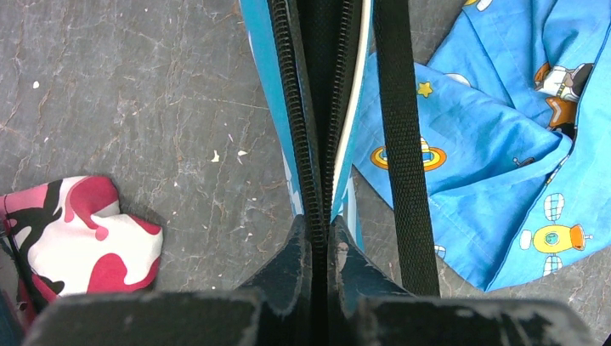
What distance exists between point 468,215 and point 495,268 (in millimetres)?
46

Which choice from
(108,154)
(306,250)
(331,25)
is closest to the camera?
(306,250)

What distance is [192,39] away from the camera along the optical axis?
34.2cm

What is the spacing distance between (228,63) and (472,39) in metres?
0.207

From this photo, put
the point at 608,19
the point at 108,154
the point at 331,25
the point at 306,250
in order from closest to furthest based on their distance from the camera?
the point at 306,250 → the point at 331,25 → the point at 608,19 → the point at 108,154

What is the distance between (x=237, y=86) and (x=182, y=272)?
17.7 cm

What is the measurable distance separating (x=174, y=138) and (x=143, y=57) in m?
0.083

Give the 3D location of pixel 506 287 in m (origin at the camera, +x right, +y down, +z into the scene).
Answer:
(0.162, 0.092, 0.284)

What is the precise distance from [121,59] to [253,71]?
0.133m

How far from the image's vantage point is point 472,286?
28.9cm

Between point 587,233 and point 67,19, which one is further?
point 67,19

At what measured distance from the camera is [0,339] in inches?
11.57

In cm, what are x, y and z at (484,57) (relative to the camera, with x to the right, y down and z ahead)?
(14.2, -9.1, 28.2)

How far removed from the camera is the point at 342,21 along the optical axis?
12.9 centimetres

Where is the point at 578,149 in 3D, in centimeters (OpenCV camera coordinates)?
(19.1, -1.7, 24.4)

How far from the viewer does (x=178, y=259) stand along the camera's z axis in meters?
0.345

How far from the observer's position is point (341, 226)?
0.125 meters

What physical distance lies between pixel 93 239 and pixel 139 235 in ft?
0.132

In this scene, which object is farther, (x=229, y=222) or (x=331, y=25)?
(x=229, y=222)

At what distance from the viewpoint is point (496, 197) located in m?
0.276

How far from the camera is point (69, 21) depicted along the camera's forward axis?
1.212ft

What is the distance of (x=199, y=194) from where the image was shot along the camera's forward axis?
1.117ft

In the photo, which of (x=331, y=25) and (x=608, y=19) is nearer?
(x=331, y=25)
